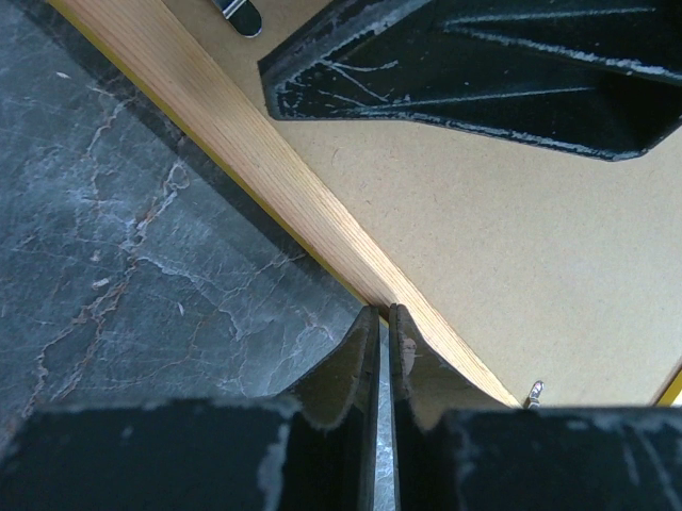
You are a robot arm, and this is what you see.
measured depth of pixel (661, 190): 0.216 metres
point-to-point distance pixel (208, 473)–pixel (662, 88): 0.098 metres
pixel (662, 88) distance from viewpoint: 0.082 metres
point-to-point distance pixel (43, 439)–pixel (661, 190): 0.261 metres
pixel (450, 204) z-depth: 0.159 metres
